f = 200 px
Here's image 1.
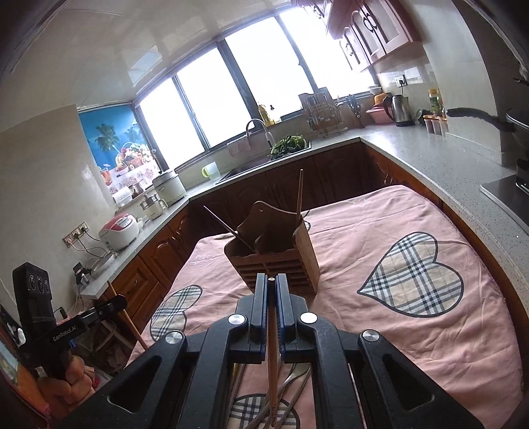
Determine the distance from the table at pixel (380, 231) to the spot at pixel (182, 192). Around 178 cm.
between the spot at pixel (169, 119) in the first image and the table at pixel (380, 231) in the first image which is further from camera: The spot at pixel (169, 119) in the first image.
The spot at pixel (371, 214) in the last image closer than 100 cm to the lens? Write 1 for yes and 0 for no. 1
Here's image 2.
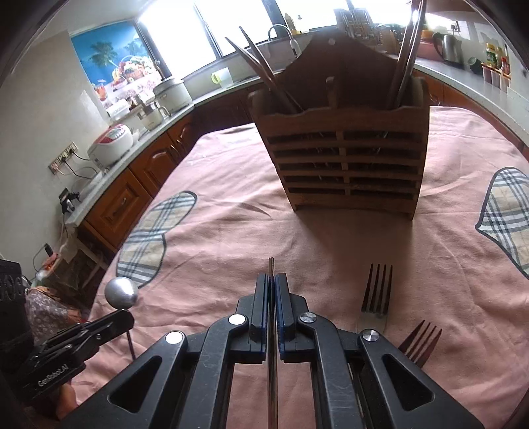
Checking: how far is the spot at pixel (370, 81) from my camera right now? Around 14 cm.
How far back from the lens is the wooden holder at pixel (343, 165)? Around 17 cm.
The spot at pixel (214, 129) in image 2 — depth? Around 139 cm.
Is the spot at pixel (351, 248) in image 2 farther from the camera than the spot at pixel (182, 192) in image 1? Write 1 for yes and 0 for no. 0
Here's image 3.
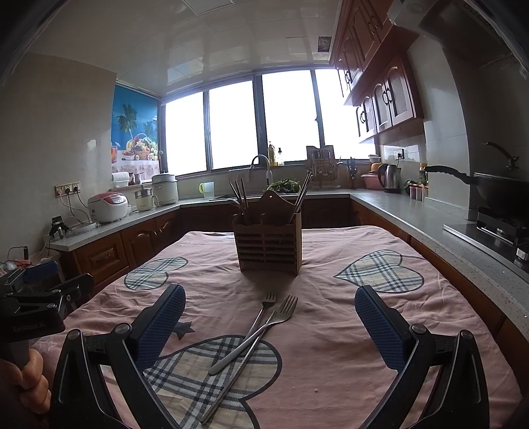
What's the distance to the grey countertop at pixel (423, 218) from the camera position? Around 60 cm.
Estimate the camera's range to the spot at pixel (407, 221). Around 58 cm.
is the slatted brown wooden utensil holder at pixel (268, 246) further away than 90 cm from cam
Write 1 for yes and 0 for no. 0
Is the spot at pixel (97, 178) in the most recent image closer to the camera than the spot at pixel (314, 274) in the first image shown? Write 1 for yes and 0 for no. 0
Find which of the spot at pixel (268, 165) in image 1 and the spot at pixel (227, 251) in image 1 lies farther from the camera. The spot at pixel (268, 165) in image 1.
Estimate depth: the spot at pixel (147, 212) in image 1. Around 153 cm.
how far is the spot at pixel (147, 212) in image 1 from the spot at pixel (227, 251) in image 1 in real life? Around 150 cm.
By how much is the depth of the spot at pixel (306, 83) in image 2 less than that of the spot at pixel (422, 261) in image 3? 21 cm.
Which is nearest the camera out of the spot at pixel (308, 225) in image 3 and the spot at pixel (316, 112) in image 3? The spot at pixel (308, 225) in image 3.
